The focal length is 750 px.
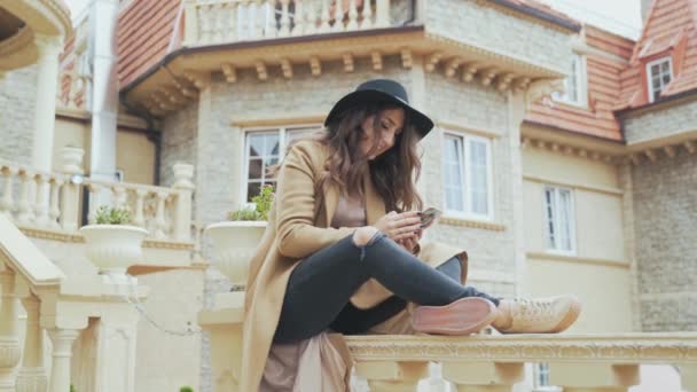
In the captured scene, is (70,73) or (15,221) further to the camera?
(70,73)

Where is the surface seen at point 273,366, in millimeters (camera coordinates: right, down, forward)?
(-299, 678, 2992)

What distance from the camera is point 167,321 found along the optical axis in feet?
40.5

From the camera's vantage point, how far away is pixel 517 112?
13.8 metres

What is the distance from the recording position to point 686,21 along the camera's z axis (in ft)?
60.5

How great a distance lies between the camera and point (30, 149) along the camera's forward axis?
45.4 feet

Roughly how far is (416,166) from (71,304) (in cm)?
192

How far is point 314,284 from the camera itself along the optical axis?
2.83 m

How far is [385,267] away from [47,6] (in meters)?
9.39

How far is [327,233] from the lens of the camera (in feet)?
9.45

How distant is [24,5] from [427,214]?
356 inches

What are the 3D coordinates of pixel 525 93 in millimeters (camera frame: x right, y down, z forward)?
(3293, -1907, 13961)

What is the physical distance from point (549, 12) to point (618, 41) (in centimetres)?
681

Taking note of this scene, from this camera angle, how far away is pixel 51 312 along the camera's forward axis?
12.3 feet

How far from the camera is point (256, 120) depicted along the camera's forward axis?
510 inches

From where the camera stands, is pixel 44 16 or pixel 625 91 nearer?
pixel 44 16

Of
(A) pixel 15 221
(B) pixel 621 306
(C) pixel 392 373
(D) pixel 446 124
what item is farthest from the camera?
(B) pixel 621 306

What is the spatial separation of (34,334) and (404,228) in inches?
83.5

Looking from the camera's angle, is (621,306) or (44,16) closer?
(44,16)

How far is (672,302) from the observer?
1708 cm

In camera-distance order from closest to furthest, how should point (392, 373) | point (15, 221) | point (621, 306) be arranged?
point (392, 373)
point (15, 221)
point (621, 306)

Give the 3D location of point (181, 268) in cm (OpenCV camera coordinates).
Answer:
(-268, 117, 1208)

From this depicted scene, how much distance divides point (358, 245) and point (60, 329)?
74.3 inches
